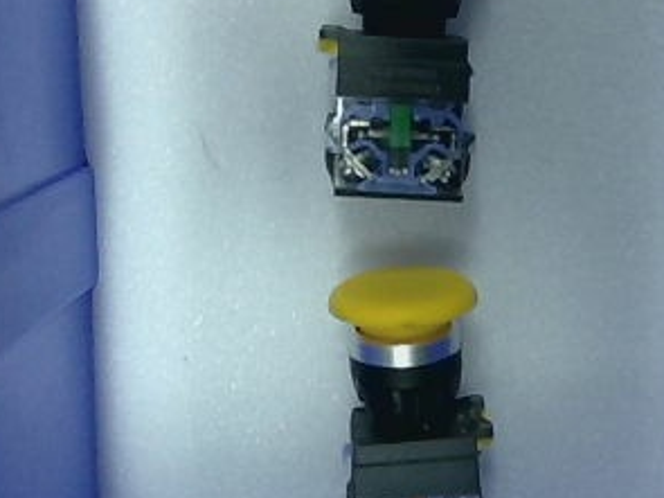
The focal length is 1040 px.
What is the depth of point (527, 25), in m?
0.279
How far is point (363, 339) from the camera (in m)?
0.263
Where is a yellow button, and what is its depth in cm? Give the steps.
Position in the image: (401, 305)
Endpoints: (329, 305), (473, 305)
Apparent size = 473 - 329 = 144 px
Physical size ≈ 3.6 cm
Depth = focal length * physical size / apparent size = 1040 * 3.6 / 144 = 26.0 cm
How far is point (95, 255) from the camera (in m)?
0.286
